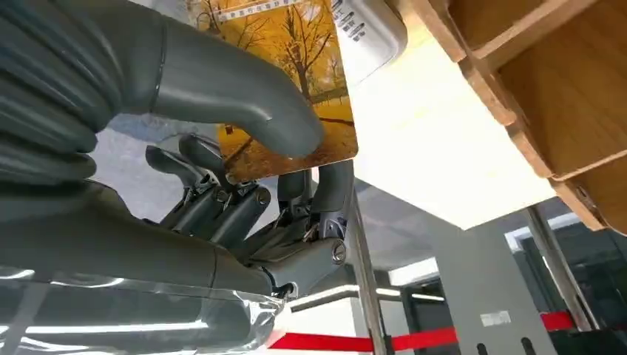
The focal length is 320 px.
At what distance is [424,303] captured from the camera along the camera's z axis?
3.824m

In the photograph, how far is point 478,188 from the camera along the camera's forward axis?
0.389 meters

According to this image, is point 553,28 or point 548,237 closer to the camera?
point 553,28

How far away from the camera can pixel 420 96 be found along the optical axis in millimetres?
246

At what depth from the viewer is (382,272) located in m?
3.640

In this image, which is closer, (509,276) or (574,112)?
(574,112)

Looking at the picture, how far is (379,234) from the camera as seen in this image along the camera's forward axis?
2.650 meters

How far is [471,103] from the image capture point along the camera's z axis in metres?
0.259

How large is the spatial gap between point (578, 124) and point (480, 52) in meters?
0.051

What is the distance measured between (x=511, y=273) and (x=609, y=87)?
3.034 feet

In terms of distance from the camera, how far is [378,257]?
3.180 m

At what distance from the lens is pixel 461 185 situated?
37.7 centimetres

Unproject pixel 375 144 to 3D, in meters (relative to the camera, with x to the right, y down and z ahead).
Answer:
(0.056, -0.032, 0.289)

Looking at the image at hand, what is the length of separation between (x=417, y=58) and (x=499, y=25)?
0.449 ft

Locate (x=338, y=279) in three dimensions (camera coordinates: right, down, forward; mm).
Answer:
(243, 989, 3181)

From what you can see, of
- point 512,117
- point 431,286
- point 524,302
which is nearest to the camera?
point 512,117

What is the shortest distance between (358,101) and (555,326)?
3.958ft

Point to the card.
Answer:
[296,89]
